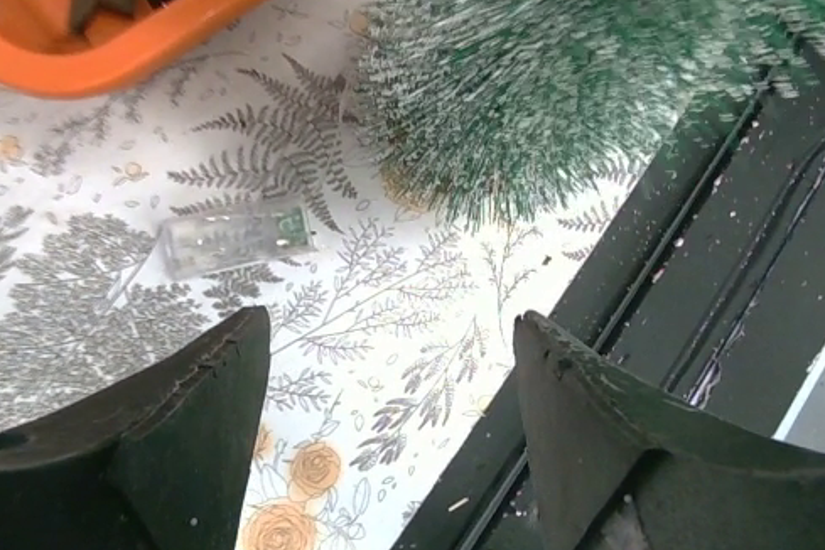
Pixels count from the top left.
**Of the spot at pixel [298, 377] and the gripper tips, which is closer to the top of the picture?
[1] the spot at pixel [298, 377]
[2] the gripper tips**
[2]

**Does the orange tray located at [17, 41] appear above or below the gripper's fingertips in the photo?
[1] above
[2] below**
[1]

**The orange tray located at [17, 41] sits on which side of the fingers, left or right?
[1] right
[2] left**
[2]

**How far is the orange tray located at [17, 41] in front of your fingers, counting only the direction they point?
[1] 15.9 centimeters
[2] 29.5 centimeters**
[1]

